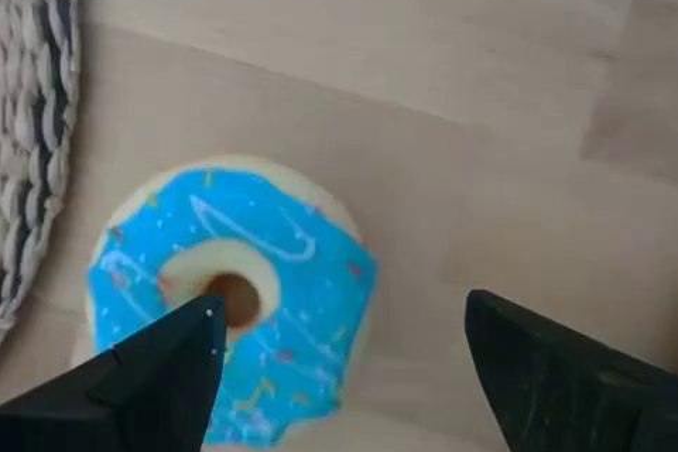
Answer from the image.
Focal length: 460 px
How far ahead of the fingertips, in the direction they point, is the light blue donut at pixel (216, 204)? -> 0.015 metres
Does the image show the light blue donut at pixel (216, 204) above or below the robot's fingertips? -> above
